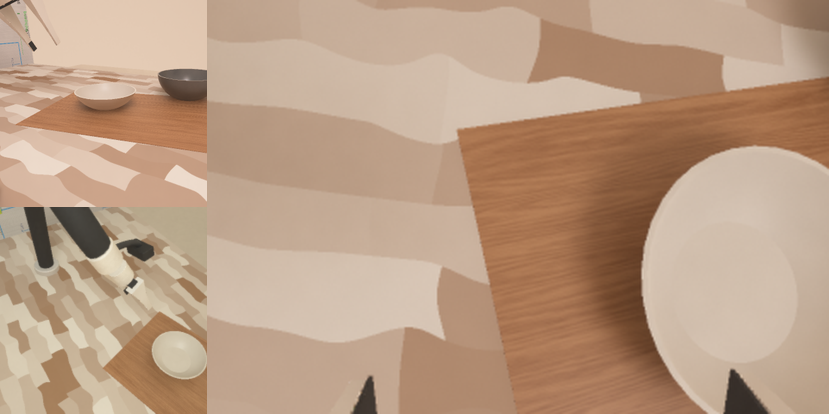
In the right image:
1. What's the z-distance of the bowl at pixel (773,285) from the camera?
27 centimeters.
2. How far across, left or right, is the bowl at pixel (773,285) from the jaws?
Right by 14 centimeters.
